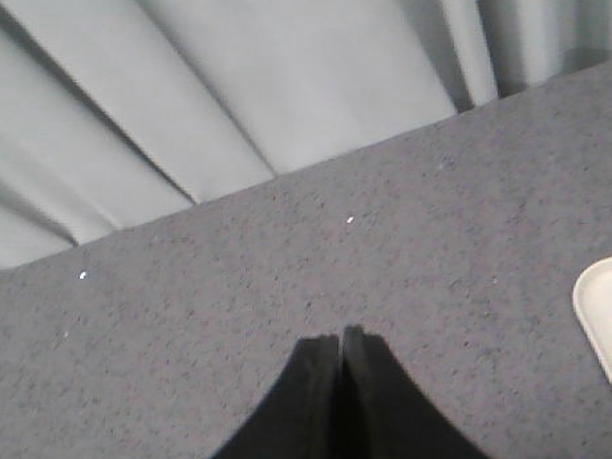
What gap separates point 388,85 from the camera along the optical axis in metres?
0.593

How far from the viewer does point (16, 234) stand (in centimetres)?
67.9

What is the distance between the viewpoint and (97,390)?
589 mm

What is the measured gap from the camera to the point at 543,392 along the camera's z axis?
17.70 inches

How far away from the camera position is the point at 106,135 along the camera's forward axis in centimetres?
58.8

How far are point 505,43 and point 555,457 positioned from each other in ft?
1.207

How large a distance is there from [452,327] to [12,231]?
450 mm

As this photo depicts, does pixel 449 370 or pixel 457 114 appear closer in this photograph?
pixel 449 370

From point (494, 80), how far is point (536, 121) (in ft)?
0.217

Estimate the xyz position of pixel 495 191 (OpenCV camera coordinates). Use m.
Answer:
(0.165, -0.033, 0.559)

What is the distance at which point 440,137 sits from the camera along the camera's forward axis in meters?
0.617

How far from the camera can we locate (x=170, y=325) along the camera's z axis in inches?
23.71

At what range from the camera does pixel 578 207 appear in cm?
52.1

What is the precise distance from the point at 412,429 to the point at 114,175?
0.580 m

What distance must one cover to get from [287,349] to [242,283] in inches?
3.44

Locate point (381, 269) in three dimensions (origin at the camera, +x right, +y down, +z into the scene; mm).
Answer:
(65, 35, 554)

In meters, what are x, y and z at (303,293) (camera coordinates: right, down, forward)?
(-0.002, 0.056, 0.570)

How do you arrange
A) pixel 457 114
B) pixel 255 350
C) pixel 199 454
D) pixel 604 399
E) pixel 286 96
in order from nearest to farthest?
1. pixel 604 399
2. pixel 199 454
3. pixel 255 350
4. pixel 286 96
5. pixel 457 114

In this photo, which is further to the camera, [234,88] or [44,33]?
[234,88]

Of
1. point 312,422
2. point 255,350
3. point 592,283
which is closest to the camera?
point 312,422

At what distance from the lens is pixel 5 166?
60.8cm

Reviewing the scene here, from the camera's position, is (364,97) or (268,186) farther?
(268,186)

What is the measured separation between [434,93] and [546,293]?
0.222 metres
